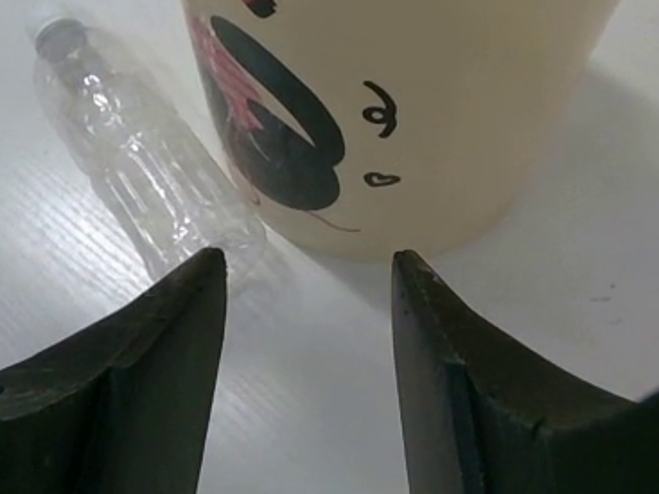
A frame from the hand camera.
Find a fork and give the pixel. not visible
Depth to the surface at 187,128, please. In mm, please. 437
Find the bin and give the pixel. 464,18
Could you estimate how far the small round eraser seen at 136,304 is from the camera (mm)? can't see any small round eraser
